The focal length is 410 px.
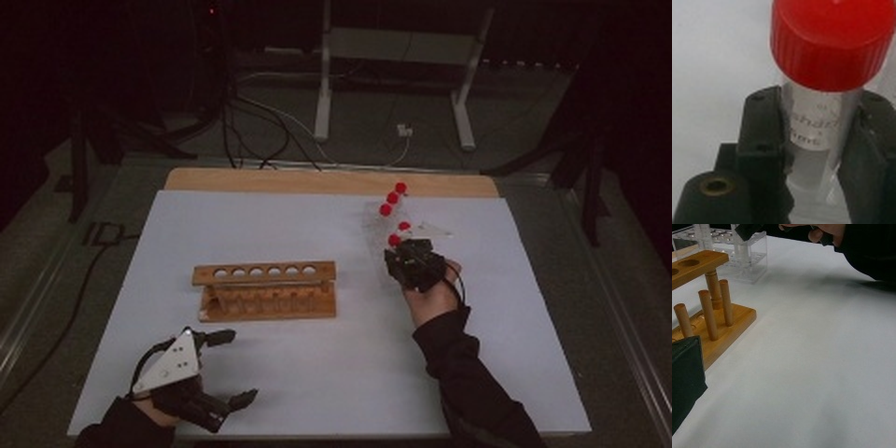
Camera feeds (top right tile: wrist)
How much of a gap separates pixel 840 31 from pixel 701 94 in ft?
0.531

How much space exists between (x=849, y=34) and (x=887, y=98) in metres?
0.048

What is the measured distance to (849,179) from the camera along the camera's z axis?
9.0 cm

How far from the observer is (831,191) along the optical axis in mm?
94

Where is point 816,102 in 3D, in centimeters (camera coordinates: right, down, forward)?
(0.5, -0.2, 6.9)

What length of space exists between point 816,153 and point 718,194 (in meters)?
0.028

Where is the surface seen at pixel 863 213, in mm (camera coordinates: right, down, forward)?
(16, 20, 83)

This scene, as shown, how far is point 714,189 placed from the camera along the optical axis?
0.236 feet

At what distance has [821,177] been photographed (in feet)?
0.305

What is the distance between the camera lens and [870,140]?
0.080 m

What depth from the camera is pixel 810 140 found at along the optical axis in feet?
0.280

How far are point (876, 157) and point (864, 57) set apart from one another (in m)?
0.026

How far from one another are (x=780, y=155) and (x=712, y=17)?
0.584ft

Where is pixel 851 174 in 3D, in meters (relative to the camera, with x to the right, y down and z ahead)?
(0.015, 0.013, 0.089)

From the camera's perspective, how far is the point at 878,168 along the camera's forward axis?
0.075 meters

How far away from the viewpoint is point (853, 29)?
0.054 metres

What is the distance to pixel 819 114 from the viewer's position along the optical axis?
73 mm
